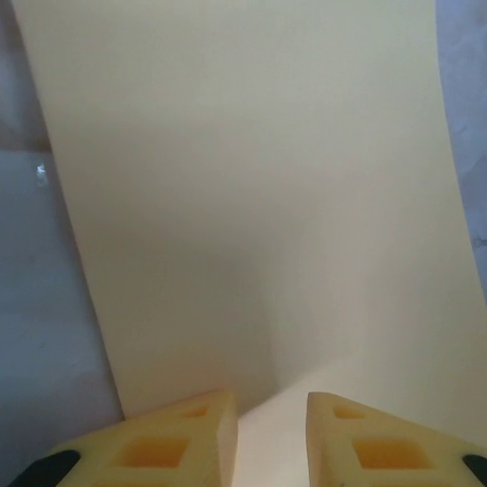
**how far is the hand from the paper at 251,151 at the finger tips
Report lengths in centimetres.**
5.7 centimetres

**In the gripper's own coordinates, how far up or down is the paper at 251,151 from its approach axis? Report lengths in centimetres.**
5.4 centimetres up

